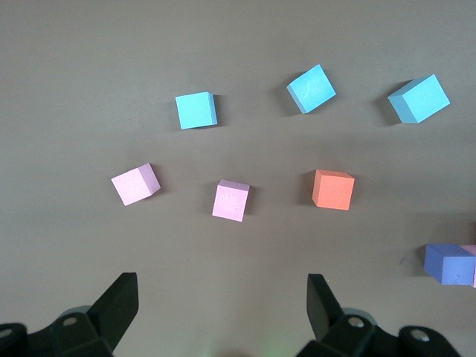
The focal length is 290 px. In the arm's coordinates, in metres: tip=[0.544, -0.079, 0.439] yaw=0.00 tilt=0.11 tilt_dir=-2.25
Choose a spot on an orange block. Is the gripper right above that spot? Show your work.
Orange block: at (332, 186)
Going straight down, the gripper lands at: (250, 174)
Gap right in the image ≈ 0.155 m
Gap up in the image ≈ -0.013 m
Image right, in the arm's axes = (cos(yaw), sin(yaw)) = (cos(0.00), sin(0.00)) = (1.000, 0.000)
Image up, in the arm's axes = (-sin(yaw), cos(yaw)) = (0.000, 1.000)
Move = gap right × image right + gap up × image up = 0.155 × (1.000, 0.000) + (-0.013) × (0.000, 1.000) = (0.155, -0.013) m
New position = tip + move = (0.544, -0.079) + (0.155, -0.013) = (0.699, -0.092) m
Distance to move = √(0.155² + (-0.013)²) = 0.156 m
Lined up (within 0.02 m)? 0.156 ≥ 0.02, so no
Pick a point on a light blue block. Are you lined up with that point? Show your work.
Light blue block: at (311, 89)
Going straight down, the gripper lands at: (250, 174)
Gap right in the image ≈ 0.111 m
Gap up in the image ≈ 0.160 m
Image right, in the arm's axes = (cos(yaw), sin(yaw)) = (cos(0.00), sin(0.00)) = (1.000, 0.000)
Image up, in the arm's axes = (-sin(yaw), cos(yaw)) = (0.000, 1.000)
Move = gap right × image right + gap up × image up = 0.111 × (1.000, 0.000) + 0.160 × (0.000, 1.000) = (0.111, 0.160) m
New position = tip + move = (0.544, -0.079) + (0.111, 0.160) = (0.655, 0.081) m
Distance to move = √(0.111² + 0.160²) = 0.195 m
Lined up (within 0.02 m)? 0.195 ≥ 0.02, so no
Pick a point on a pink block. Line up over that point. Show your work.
Pink block: at (137, 184)
Going straight down, the gripper lands at: (250, 174)
Gap right in the image ≈ -0.217 m
Gap up in the image ≈ -0.009 m
Image right, in the arm's axes = (cos(yaw), sin(yaw)) = (cos(0.00), sin(0.00)) = (1.000, 0.000)
Image up, in the arm's axes = (-sin(yaw), cos(yaw)) = (0.000, 1.000)
Move = gap right × image right + gap up × image up = -0.217 × (1.000, 0.000) + (-0.009) × (0.000, 1.000) = (-0.217, -0.009) m
New position = tip + move = (0.544, -0.079) + (-0.217, -0.009) = (0.327, -0.088) m
Distance to move = √((-0.217)² + (-0.009)²) = 0.217 m
Lined up before the move (within 0.02 m)? 0.217 ≥ 0.02, so no
